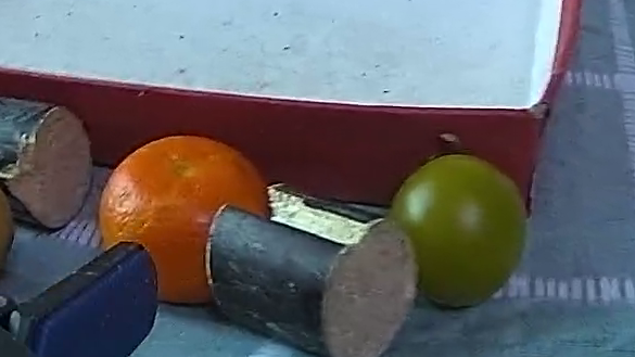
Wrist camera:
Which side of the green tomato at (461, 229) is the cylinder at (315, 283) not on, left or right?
right

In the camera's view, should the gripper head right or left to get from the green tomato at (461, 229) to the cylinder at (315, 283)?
left

